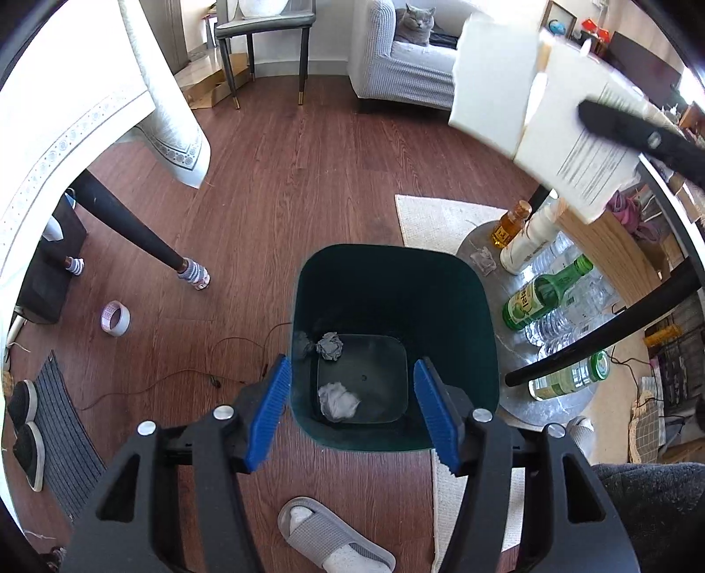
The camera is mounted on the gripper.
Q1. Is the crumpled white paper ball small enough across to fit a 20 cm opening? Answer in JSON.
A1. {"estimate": true}

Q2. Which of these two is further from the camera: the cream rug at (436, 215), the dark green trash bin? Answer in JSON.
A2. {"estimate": "cream rug"}

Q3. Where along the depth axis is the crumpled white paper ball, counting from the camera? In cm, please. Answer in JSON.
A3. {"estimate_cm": 47.2}

